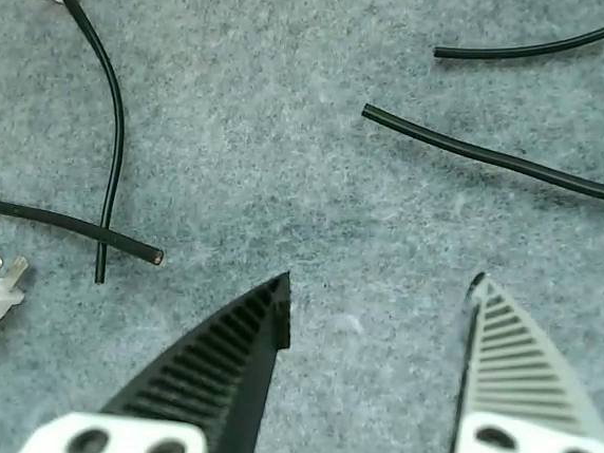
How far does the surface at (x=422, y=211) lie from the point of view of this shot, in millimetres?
Looks like 166 millimetres.

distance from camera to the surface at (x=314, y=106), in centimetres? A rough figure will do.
Depth: 18 centimetres.

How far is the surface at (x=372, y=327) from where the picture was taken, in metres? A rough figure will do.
0.17 metres.

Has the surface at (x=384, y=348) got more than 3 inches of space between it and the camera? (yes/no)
yes

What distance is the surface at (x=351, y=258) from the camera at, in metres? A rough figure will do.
The camera is 0.17 metres from the surface at (x=351, y=258).

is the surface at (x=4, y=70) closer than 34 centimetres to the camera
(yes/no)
yes

